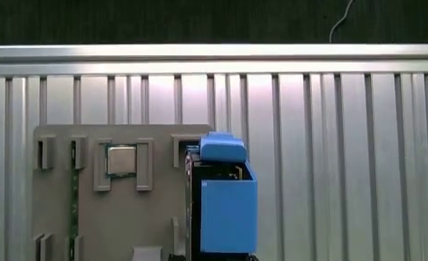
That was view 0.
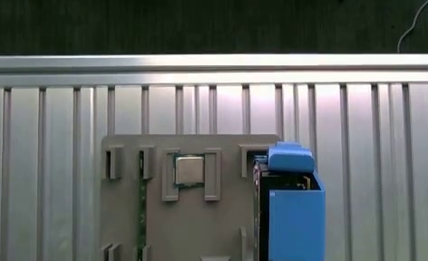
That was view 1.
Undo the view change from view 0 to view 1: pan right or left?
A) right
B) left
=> A
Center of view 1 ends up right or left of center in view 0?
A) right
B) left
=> B
